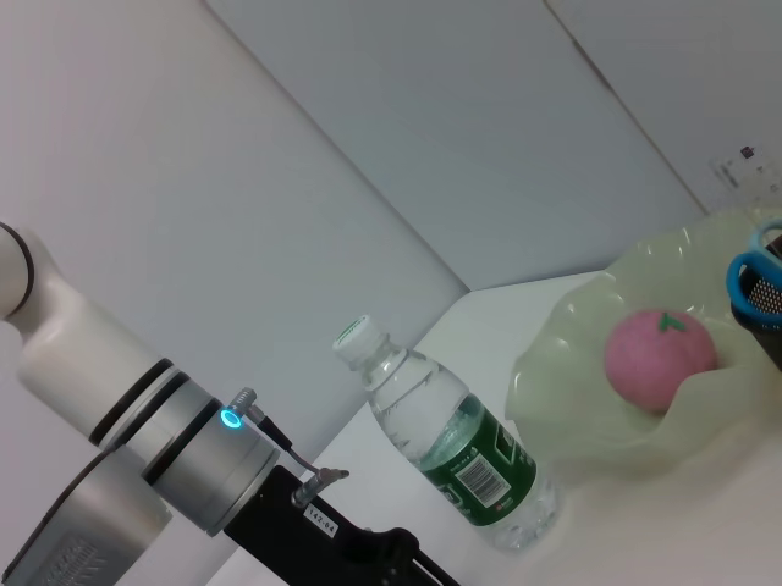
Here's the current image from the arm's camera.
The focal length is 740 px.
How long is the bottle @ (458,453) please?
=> 18 cm.
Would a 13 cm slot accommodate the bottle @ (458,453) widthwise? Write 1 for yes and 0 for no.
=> 1
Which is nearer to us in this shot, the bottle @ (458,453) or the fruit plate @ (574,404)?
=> The bottle.
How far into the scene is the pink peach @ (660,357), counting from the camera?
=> 45 cm.
